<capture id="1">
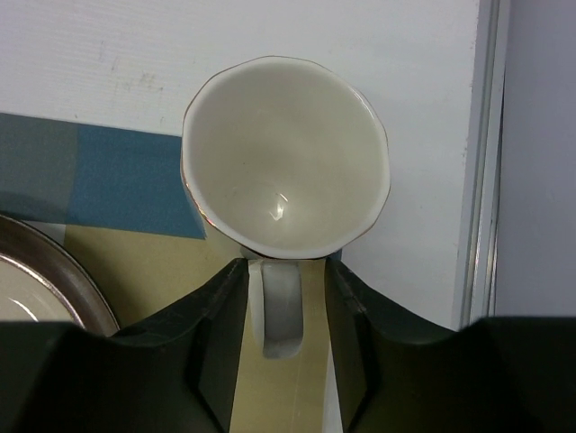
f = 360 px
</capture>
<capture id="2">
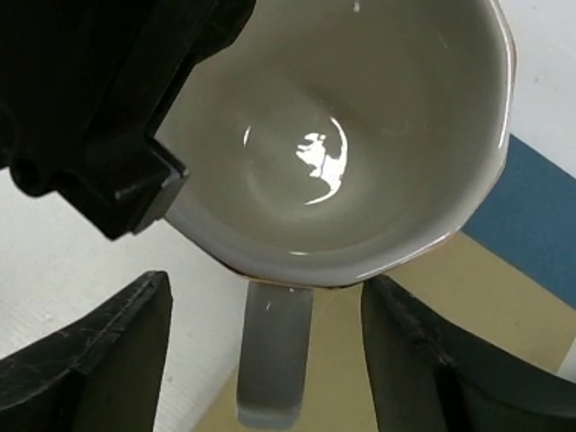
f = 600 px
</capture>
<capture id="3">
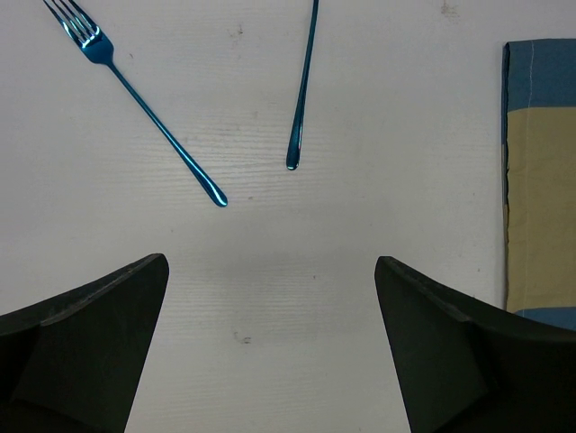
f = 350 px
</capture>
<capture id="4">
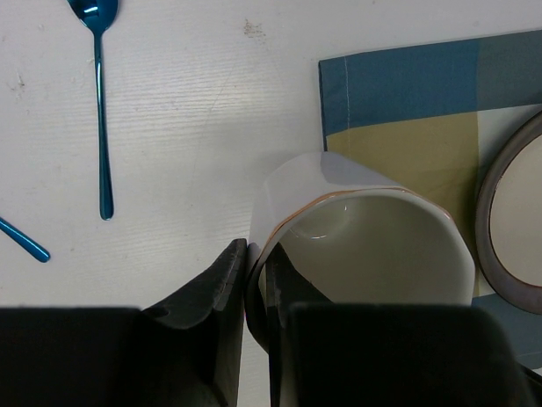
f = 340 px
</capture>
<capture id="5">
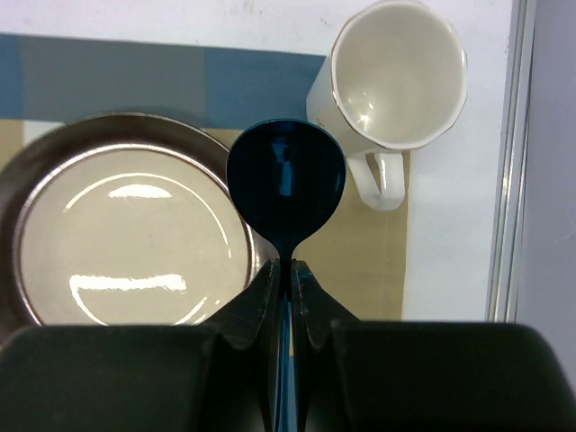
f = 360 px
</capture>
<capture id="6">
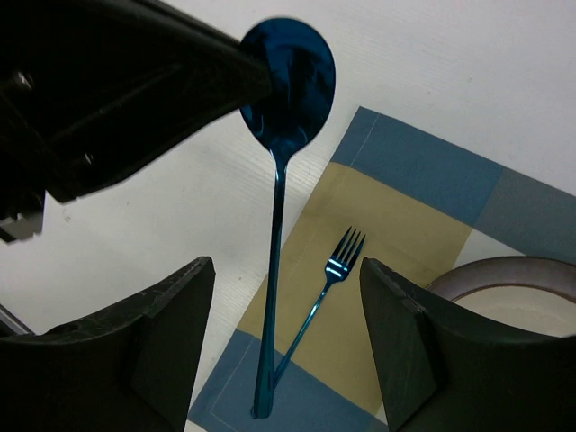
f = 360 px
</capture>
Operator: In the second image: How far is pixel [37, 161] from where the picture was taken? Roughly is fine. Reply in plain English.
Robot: Roughly 64 mm.
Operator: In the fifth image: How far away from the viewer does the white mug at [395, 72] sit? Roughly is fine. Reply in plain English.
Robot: Its depth is about 232 mm.
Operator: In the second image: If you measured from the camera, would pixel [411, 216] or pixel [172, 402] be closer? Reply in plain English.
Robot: Pixel [411, 216], it seems.
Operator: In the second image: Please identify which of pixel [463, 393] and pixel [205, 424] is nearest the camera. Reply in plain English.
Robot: Pixel [463, 393] is closer to the camera.
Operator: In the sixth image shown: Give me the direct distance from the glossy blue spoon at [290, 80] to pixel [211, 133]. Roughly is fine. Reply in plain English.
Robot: Best guess: 274 mm.
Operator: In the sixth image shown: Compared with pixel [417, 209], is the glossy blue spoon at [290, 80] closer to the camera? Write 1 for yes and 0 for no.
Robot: 1
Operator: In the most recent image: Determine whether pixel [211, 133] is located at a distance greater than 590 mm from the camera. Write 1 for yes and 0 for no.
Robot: 0
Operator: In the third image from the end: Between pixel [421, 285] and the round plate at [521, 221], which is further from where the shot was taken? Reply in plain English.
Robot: The round plate at [521, 221] is further away.
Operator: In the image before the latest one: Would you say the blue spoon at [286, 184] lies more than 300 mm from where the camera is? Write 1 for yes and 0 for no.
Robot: 0
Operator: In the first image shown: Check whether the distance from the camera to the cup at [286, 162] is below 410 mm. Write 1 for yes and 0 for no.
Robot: 1
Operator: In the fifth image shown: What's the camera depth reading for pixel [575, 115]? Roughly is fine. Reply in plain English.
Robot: 328 mm from the camera.
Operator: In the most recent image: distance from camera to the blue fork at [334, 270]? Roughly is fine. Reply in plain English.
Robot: 345 mm, roughly.
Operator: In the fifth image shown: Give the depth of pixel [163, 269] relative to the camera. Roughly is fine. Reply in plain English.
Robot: That's 286 mm.
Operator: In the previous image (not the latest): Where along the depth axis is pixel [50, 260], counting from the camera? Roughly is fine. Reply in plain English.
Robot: About 269 mm from the camera.
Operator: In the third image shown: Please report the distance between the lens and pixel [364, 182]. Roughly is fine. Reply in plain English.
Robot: I'd say 322 mm.
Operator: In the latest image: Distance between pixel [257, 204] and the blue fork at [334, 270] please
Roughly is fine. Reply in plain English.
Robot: Roughly 104 mm.
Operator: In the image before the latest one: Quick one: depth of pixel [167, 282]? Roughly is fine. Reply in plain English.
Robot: Roughly 288 mm from the viewpoint.
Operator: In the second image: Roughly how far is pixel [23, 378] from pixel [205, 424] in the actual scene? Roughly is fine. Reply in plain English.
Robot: 244 mm
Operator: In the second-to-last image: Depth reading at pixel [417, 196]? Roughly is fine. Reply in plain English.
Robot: 320 mm.
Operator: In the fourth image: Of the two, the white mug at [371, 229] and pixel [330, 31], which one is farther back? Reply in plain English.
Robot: Pixel [330, 31] is further away.
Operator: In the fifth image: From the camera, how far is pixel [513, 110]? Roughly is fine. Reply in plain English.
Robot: Looks like 339 mm.
